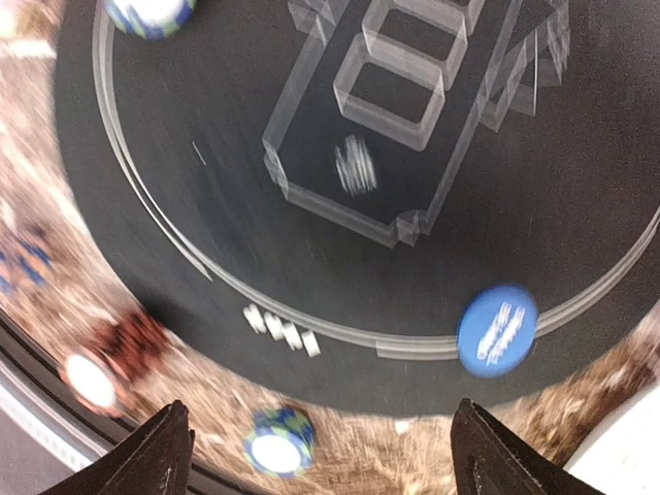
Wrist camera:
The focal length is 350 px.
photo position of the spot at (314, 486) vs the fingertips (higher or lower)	lower
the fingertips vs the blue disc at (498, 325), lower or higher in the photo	lower
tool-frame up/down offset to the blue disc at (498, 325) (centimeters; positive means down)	+2.3
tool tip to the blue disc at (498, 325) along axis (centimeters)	7.3
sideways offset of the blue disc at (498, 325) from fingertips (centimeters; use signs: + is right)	+9.4
